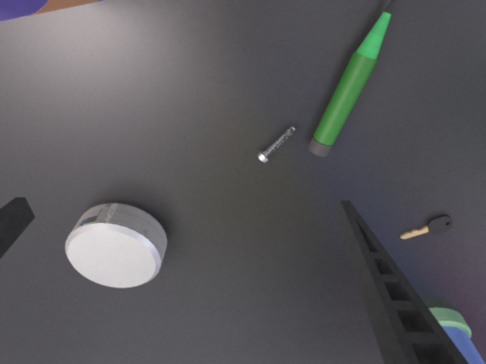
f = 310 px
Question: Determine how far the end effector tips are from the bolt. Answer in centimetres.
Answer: 14.8

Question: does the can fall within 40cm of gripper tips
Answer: yes

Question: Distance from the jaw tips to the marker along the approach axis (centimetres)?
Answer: 12.5

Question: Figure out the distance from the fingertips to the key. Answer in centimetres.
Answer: 27.8

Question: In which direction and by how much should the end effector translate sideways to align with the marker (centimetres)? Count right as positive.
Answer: +9.1

